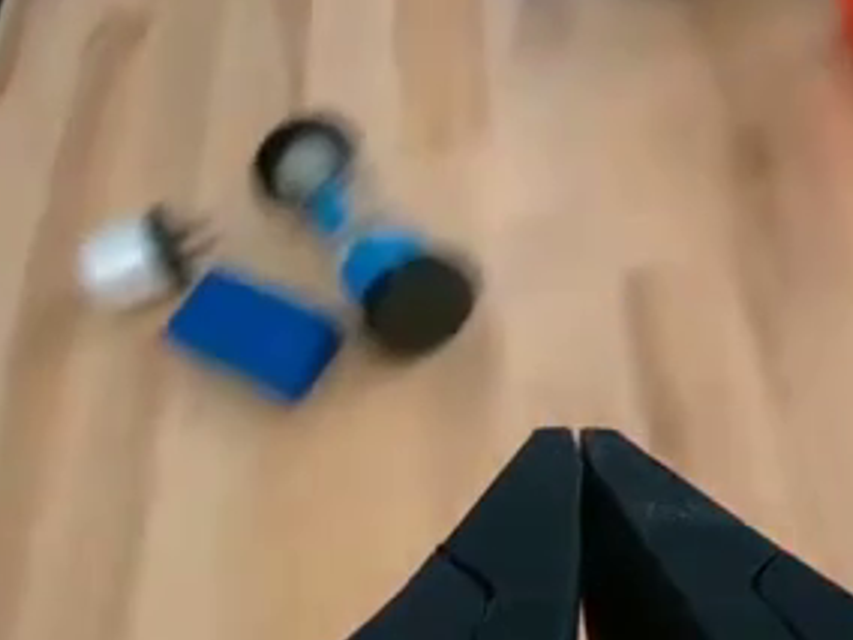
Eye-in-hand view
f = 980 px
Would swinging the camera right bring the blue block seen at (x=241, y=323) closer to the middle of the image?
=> No.
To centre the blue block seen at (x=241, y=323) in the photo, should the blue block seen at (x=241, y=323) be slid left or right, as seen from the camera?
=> Right.
